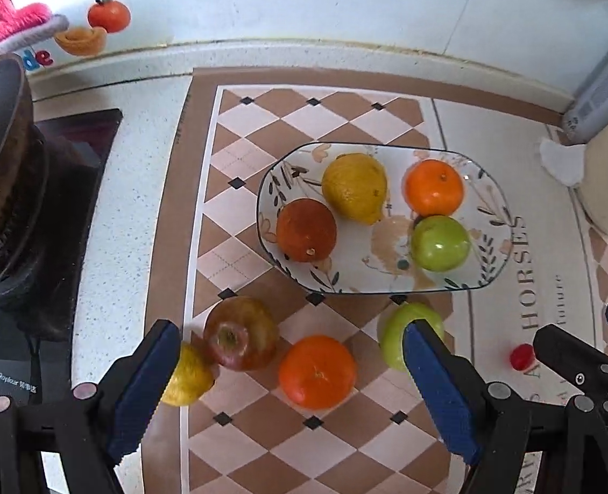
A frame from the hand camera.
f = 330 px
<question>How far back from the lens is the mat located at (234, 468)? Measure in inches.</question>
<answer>10.0 in</answer>
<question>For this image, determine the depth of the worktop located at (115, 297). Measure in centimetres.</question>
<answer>29.6 cm</answer>
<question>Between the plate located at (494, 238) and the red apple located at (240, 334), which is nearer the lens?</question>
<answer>the red apple</answer>
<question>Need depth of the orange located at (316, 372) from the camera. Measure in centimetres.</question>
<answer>24.4 cm</answer>
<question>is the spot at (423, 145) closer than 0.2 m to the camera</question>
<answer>no</answer>
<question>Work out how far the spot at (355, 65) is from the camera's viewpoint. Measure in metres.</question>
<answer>0.390 m</answer>
